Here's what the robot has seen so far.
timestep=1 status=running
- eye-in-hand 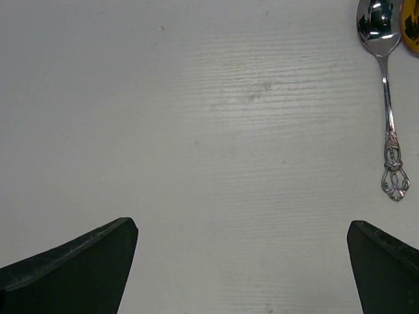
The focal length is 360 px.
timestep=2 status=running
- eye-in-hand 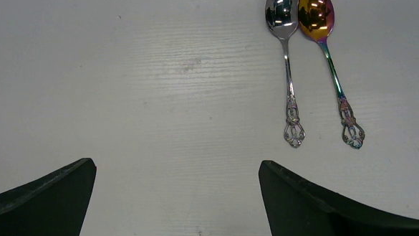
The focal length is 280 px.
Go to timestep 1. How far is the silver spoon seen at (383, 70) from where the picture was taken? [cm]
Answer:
About 27.4 cm.
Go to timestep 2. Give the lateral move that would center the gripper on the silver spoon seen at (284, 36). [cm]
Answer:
10.3 cm to the right.
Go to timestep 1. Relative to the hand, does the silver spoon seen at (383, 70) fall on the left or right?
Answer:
Right.
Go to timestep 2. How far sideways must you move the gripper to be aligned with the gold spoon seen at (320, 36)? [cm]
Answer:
13.5 cm to the right.
